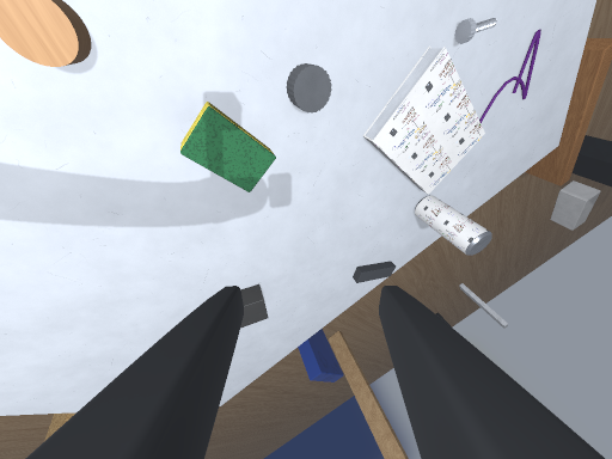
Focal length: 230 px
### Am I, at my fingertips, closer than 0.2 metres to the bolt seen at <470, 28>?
No

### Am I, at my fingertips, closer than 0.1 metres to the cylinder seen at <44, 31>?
No

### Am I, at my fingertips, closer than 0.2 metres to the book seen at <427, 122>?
No

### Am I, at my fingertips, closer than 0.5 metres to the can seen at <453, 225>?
Yes

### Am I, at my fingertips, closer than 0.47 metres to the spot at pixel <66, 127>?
Yes

